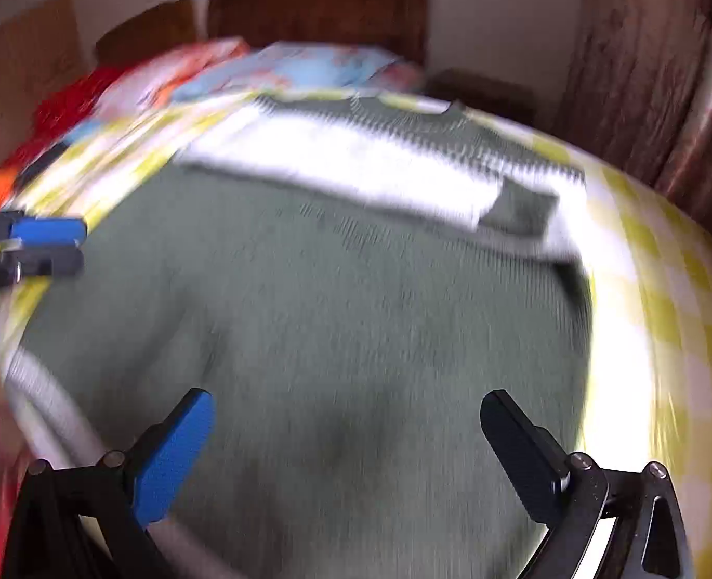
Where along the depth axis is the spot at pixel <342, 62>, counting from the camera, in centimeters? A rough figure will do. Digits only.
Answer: 94
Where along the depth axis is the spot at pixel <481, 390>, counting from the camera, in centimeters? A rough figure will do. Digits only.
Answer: 13
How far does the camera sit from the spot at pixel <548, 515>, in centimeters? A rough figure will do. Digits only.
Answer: 5
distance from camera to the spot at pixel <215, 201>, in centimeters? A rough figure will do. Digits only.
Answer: 21
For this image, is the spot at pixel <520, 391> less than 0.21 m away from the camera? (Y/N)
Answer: Y.
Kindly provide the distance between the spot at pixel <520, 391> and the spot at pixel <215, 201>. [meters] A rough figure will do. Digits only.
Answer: 0.22
